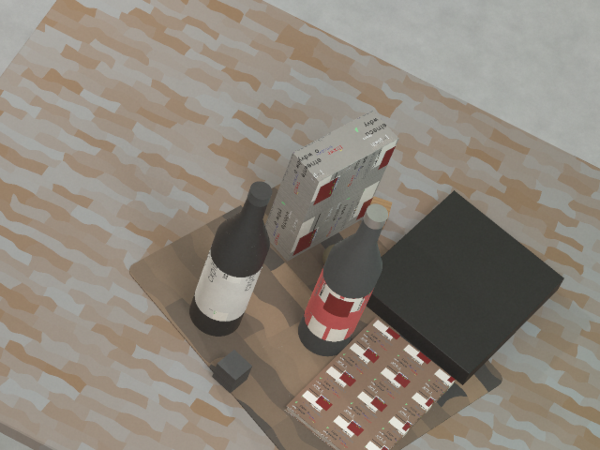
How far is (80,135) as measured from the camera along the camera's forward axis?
336.7 cm

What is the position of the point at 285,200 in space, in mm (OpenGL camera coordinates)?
(-21, 36, -3249)

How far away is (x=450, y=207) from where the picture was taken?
340.5cm

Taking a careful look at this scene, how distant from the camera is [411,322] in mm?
3263

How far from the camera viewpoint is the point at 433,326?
3.268m

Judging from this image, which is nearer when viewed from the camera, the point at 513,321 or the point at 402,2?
the point at 513,321

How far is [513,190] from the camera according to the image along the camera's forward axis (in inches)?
137.84

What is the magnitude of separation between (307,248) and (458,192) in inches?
11.15

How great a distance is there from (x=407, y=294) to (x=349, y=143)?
0.246 metres

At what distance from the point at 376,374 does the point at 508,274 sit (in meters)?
0.279

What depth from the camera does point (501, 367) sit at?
3299 millimetres

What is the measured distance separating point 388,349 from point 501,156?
44.4cm

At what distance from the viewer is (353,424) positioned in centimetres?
316.5

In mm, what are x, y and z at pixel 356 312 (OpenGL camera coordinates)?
(79, -122, -3155)

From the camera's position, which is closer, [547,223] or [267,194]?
[267,194]

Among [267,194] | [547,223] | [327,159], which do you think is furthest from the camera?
[547,223]

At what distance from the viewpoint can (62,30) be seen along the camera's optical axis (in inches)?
136.88

